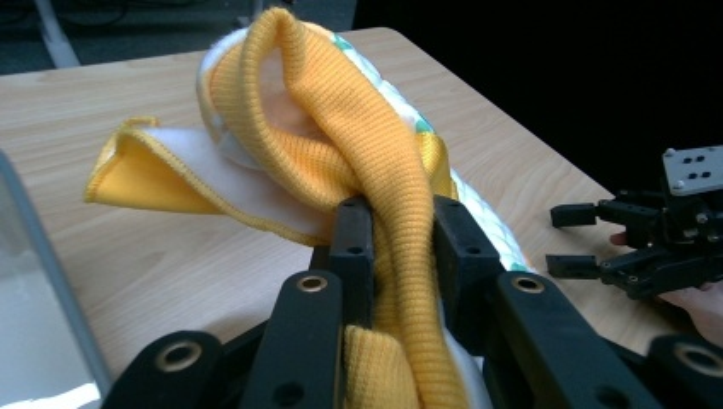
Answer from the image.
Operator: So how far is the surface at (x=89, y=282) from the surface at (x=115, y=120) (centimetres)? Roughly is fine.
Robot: 16
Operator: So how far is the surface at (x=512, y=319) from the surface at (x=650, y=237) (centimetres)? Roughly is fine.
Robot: 34
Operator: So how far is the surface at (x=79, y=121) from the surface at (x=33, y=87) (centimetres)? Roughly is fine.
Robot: 6
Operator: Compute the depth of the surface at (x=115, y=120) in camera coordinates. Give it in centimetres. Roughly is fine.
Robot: 32
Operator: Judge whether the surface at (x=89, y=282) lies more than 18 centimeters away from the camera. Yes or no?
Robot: Yes
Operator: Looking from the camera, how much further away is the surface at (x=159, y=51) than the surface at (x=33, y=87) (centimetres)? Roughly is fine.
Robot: 110
